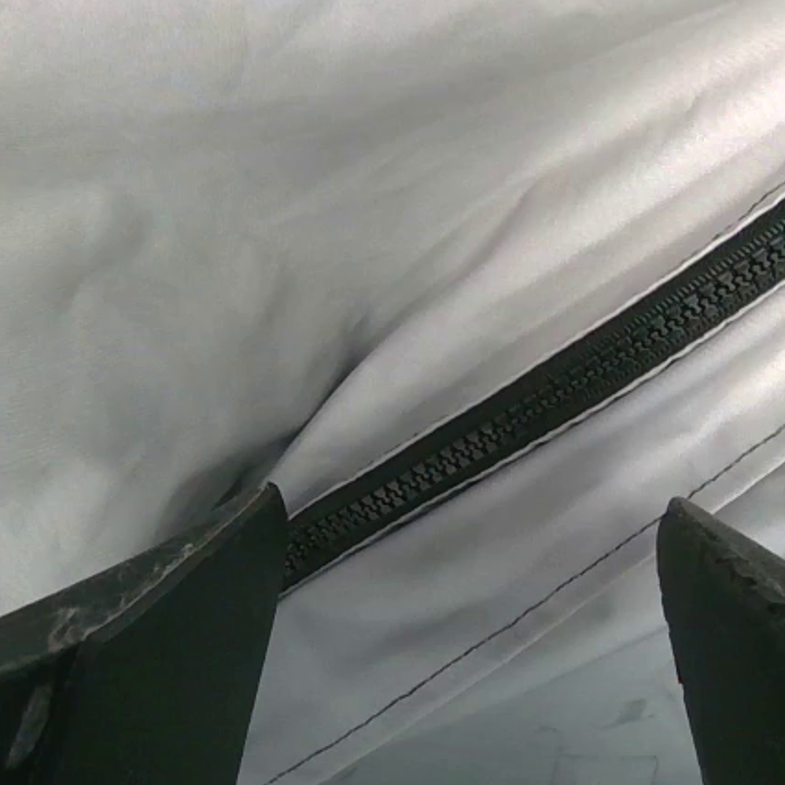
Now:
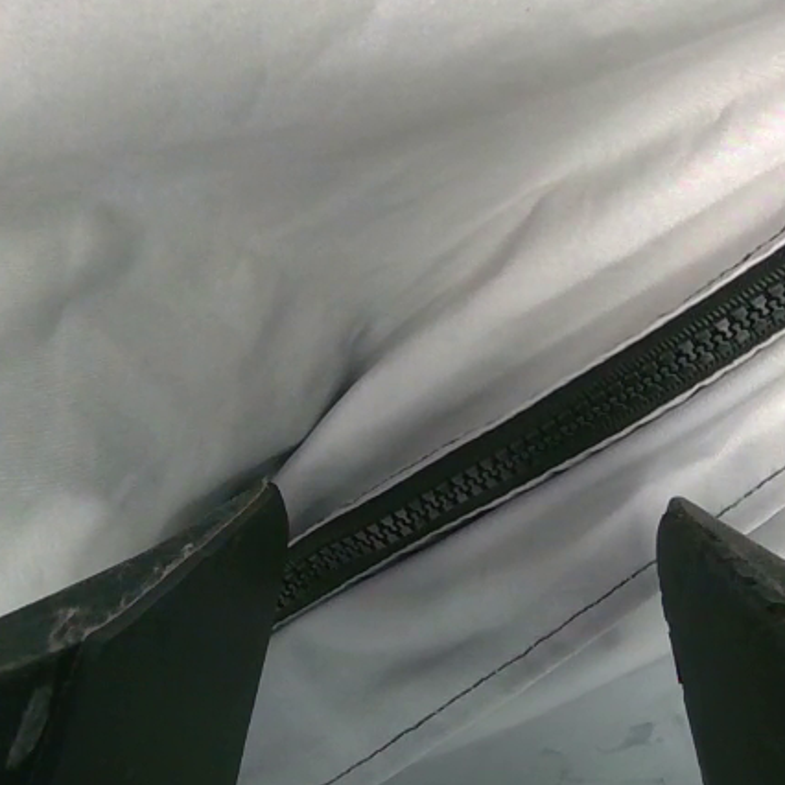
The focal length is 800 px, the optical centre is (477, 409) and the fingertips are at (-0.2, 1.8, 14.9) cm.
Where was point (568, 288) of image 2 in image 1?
[552, 272]
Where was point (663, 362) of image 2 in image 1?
[636, 337]
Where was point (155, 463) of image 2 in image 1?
[164, 435]
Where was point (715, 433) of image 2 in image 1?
[692, 407]
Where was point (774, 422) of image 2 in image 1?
[751, 397]
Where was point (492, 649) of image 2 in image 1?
[483, 618]
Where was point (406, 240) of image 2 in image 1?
[401, 228]
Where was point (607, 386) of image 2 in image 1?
[584, 360]
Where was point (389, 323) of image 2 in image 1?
[388, 310]
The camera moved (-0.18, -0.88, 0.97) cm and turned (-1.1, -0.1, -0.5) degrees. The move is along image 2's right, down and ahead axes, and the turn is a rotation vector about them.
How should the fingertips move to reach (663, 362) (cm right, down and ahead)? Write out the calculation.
Same point in image 1: (636, 337)
Lens distortion: small
Corrected for the turn = (636, 337) rotated by (1.1, 0.1, 0.5) degrees = (638, 323)
Parallax in y = 323 - 362 = -39 px
Pixels from centre = 323 - 409 = -86 px
Depth = (focal length · move down - pixels from centre · move ahead) / parallax = (800 · (-0.88) - (-86) · 0.97) / (-39) = (-704 - (-83.42)) / (-39) = -620.58 / (-39) = 15.9 cm
Right of the camera = (x - centre x) · depth / focal length = (663 - 477) · 15.9 / 800 = 3.7 cm
Down from the camera = (y - centre y) · depth / focal length = (362 - 409) · 15.9 / 800 = -0.9 cm
From the fingertips = (right, down, depth) - fingertips = (3.7, -0.9, 15.9) - (-0.2, 1.8, 14.9) = (3.9, -2.7, 1.0) cm
Between the fingers? no
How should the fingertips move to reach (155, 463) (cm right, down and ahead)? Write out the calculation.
Same point in image 1: (164, 435)
Lens distortion: small
Corrected for the turn = (164, 435) rotated by (1.1, 0.1, 0.5) degrees = (166, 417)
Parallax in y = 417 - 463 = -46 px
Pixels from centre = 417 - 409 = 8 px
Depth = (focal length · move down - pixels from centre · move ahead) / parallax = (800 · (-0.88) - 8 · 0.97) / (-46) = (-704 - 7.76) / (-46) = -711.76 / (-46) = 15.5 cm
Right of the camera = (x - centre x) · depth / focal length = (155 - 477) · 15.5 / 800 = -6.2 cm
Down from the camera = (y - centre y) · depth / focal length = (463 - 409) · 15.5 / 800 = 1.0 cm
From the fingertips = (right, down, depth) - fingertips = (-6.2, 1.0, 15.5) - (-0.2, 1.8, 14.9) = (-6.0, -0.8, 0.6) cm
Between the fingers? no
